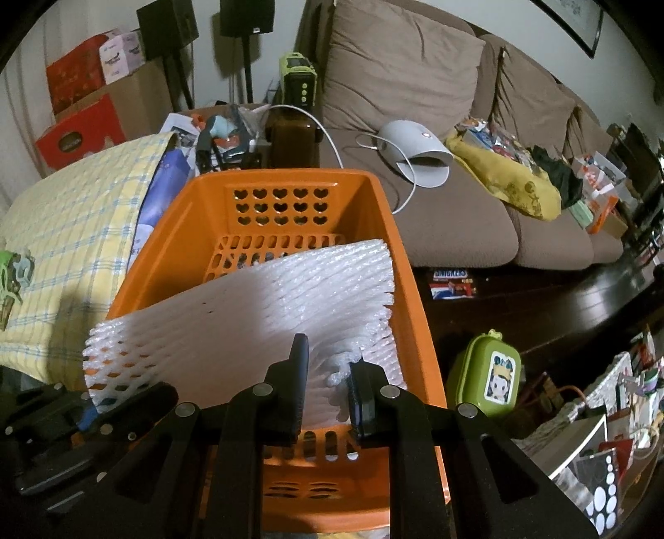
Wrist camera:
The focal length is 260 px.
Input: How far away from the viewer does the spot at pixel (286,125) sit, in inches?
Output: 14.0
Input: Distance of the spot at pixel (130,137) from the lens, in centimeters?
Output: 56.4
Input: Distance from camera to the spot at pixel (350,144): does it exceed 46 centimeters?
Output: yes
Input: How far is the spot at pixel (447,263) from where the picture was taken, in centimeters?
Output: 56.3
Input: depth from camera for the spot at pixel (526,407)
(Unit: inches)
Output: 21.6
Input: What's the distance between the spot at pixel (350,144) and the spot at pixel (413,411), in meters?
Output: 0.684
